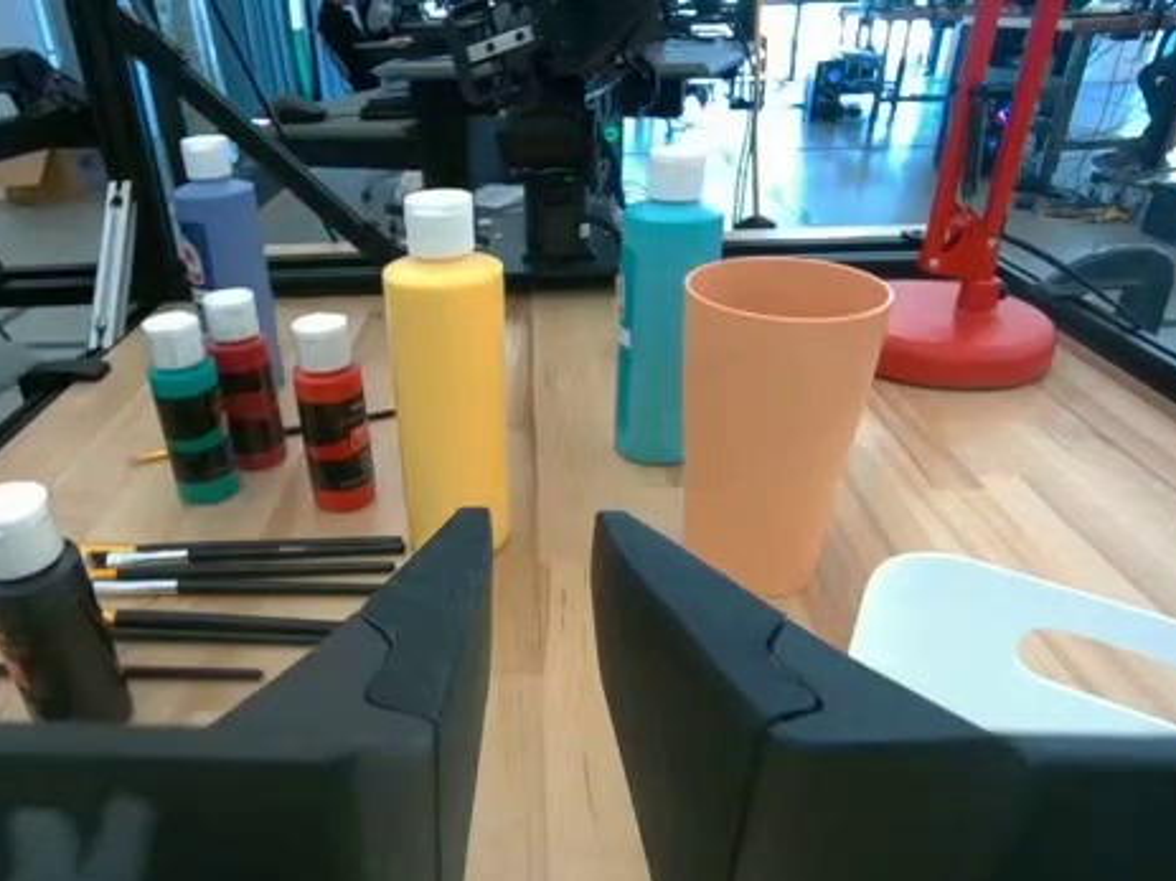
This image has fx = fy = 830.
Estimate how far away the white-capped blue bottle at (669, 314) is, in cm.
42.7
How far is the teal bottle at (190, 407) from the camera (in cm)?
43.2
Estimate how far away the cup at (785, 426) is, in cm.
31.2
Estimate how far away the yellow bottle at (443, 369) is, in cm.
35.0
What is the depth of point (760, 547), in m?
0.34
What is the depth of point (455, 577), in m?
0.08
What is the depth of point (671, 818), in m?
0.08
